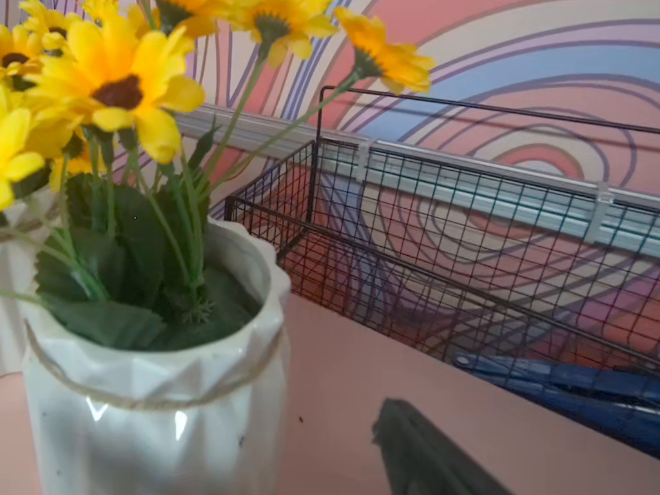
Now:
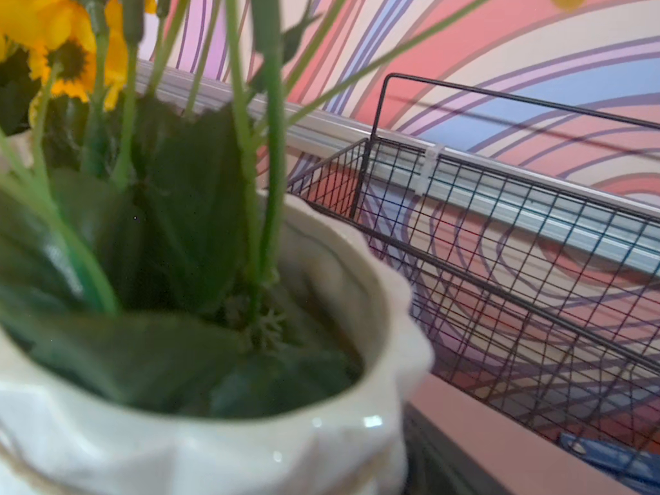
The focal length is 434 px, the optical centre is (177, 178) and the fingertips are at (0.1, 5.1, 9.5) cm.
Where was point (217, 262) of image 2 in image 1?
[168, 275]
